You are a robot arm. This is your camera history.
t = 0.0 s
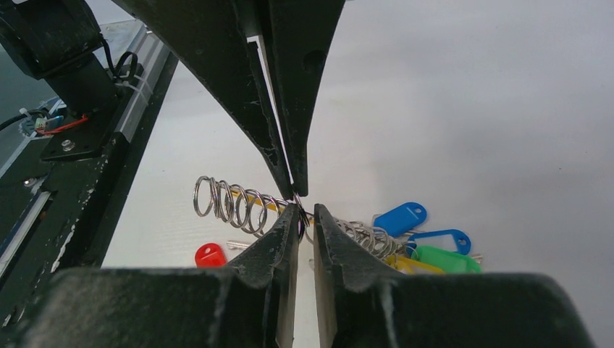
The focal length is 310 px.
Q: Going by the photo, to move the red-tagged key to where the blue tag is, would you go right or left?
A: Right.
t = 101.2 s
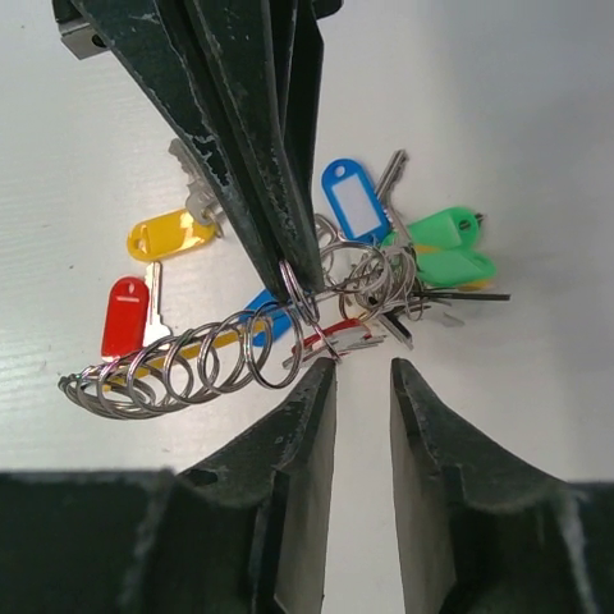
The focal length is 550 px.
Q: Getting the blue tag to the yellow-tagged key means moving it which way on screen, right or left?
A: Left.
